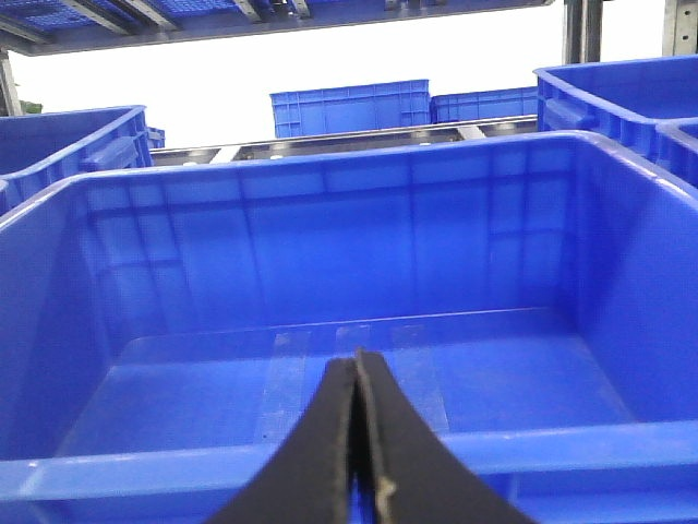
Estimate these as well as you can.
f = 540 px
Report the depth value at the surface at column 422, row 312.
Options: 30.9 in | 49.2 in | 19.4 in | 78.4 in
19.4 in
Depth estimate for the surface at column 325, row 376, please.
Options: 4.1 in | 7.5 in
4.1 in
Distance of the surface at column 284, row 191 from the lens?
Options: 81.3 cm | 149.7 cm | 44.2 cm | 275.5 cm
44.2 cm
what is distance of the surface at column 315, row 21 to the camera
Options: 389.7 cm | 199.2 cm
199.2 cm
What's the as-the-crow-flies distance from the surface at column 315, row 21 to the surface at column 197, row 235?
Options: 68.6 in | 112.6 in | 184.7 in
68.6 in
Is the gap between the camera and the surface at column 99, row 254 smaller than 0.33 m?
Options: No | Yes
No
